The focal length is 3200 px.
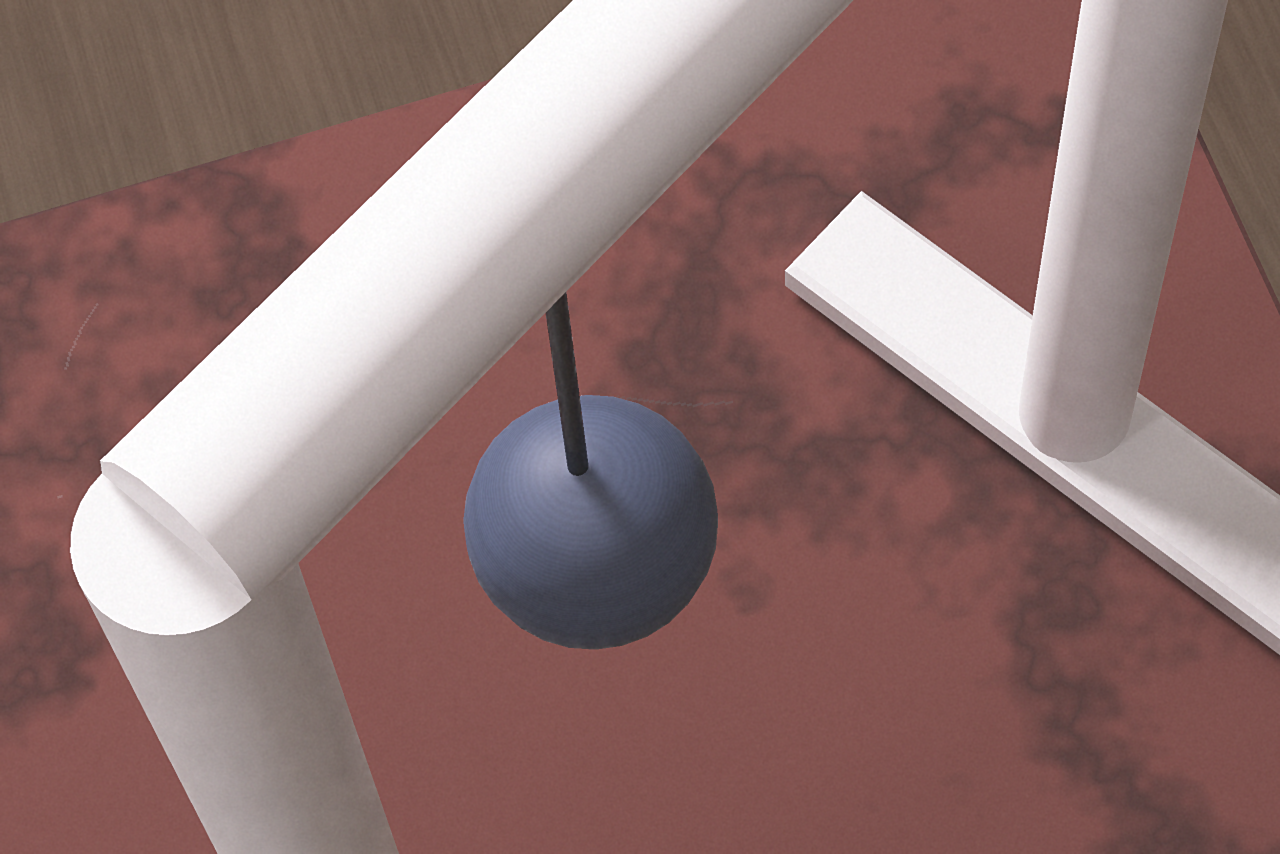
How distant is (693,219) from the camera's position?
0.826m

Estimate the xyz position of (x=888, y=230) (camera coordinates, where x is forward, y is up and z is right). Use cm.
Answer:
(80.5, 4.9, 6.3)

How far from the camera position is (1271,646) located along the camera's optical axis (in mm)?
763

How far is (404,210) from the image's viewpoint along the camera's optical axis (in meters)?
0.418

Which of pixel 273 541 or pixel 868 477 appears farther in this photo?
pixel 868 477

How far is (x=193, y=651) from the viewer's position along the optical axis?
16.26 inches

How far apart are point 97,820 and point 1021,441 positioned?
0.789 feet

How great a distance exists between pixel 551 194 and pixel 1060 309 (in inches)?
12.22

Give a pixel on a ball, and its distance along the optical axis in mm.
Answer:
(592, 525), 517 mm

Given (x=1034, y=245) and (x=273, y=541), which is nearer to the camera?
(x=273, y=541)

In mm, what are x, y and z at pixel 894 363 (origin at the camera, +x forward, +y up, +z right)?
(798, 16, 64)

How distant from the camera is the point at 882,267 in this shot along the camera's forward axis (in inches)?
31.52

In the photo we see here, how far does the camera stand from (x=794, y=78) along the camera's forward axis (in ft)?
2.765

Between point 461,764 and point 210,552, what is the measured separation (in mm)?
365

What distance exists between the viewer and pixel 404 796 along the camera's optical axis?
0.761 metres

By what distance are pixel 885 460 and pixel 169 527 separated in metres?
0.401

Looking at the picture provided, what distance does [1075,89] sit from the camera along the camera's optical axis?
639mm

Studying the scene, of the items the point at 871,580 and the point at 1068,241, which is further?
the point at 871,580
